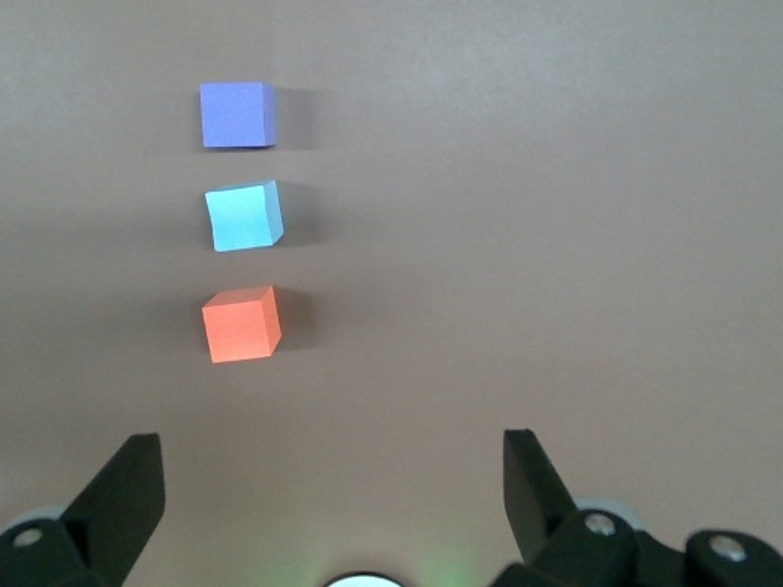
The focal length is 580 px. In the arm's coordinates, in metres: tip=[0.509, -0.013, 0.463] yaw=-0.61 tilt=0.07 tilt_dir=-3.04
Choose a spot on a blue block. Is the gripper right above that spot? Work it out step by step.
Blue block: pixel (243, 211)
Where the gripper would land: (380, 215)
Offset right in the image ≈ -0.131 m
Offset up in the image ≈ 0.013 m
Image right, in the arm's axes = (cos(yaw), sin(yaw)) = (cos(-0.61), sin(-0.61)) = (0.820, -0.573)
Image up, in the arm's axes = (-sin(yaw), cos(yaw)) = (0.573, 0.820)
Move = offset right * image right + offset up * image up = -0.131 * (0.820, -0.573) + 0.013 * (0.573, 0.820) = (-0.100, 0.086) m
New position = tip + move = (0.509, -0.013) + (-0.100, 0.086) = (0.409, 0.073) m
Distance to move = sqrt((-0.100)^2 + 0.086^2) = 0.132 m
Lined up (within 0.02 m)? 0.132 >= 0.02, so no
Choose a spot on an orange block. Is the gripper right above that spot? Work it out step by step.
Orange block: pixel (243, 331)
Where the gripper would land: (380, 215)
Offset right in the image ≈ -0.138 m
Offset up in the image ≈ -0.110 m
Image right, in the arm's axes = (cos(yaw), sin(yaw)) = (cos(-0.61), sin(-0.61)) = (0.820, -0.573)
Image up, in the arm's axes = (-sin(yaw), cos(yaw)) = (0.573, 0.820)
Move = offset right * image right + offset up * image up = -0.138 * (0.820, -0.573) + (-0.110) * (0.573, 0.820) = (-0.176, -0.011) m
New position = tip + move = (0.509, -0.013) + (-0.176, -0.011) = (0.333, -0.024) m
Distance to move = sqrt((-0.176)^2 + (-0.011)^2) = 0.176 m
Lined up (within 0.02 m)? 0.176 >= 0.02, so no
